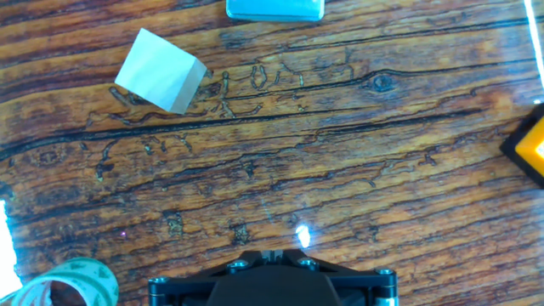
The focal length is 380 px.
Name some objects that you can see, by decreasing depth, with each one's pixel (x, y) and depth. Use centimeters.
1. green tape roll: [93, 280], 41.1 cm
2. white cube: [158, 71], 37.3 cm

